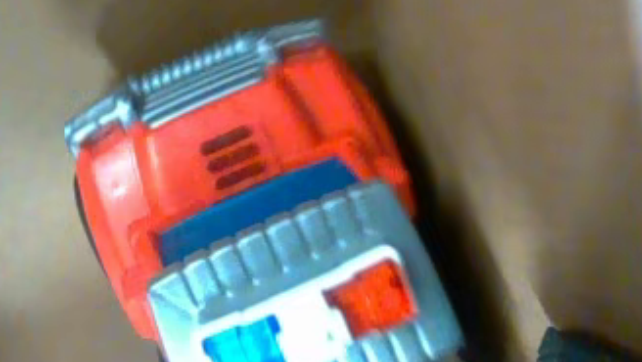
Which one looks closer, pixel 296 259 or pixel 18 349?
pixel 296 259

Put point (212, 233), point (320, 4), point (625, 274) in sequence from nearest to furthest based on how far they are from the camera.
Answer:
point (625, 274) < point (212, 233) < point (320, 4)

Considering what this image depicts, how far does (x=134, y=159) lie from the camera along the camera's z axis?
0.11 m

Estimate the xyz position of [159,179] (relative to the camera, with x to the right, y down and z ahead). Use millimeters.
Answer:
(-29, 0, 110)

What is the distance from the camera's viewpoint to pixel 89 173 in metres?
0.11

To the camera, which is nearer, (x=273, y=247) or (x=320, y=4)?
(x=273, y=247)

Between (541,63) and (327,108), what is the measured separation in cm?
4.1

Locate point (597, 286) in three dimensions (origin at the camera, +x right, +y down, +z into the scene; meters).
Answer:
(0.036, 0.014, 0.089)

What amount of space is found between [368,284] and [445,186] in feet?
0.10

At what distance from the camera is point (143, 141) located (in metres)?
0.11

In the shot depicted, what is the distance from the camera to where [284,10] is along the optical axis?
0.471ft

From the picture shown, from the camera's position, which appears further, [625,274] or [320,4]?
[320,4]

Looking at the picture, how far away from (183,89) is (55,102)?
43 mm

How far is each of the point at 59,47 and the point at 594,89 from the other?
0.353ft

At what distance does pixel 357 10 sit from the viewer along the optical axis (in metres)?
0.14

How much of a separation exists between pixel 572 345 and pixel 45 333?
0.12 meters

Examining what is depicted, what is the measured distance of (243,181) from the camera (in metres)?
0.11

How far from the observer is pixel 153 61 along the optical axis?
0.458ft

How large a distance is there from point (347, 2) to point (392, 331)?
0.07 metres

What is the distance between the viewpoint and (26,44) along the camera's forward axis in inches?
5.18

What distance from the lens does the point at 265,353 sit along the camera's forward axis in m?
0.10

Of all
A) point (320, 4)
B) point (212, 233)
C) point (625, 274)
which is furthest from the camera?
point (320, 4)

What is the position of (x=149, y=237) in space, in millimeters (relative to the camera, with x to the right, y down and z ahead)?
(-29, 10, 107)
